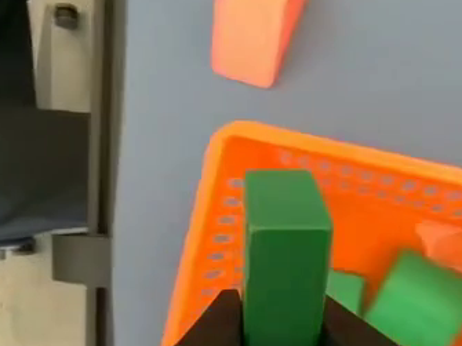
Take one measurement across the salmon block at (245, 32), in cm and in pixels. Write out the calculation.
Physical size ≈ 3.5 cm
Endpoints: (212, 31), (293, 34)
Size in pixels = sqrt((293 - 212)^2 + (34 - 31)^2) = 81 px
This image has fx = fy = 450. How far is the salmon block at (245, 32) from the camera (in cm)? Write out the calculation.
Depth = focal length * physical size / size in pixels = 450 * 3.5 / 81 = 19.4 cm
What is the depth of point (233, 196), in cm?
16.0
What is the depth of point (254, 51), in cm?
18.7
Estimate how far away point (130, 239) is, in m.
0.225
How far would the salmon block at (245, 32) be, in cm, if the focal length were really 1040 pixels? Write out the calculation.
Depth = focal length * physical size / size in pixels = 1040 * 3.5 / 81 = 44.9 cm
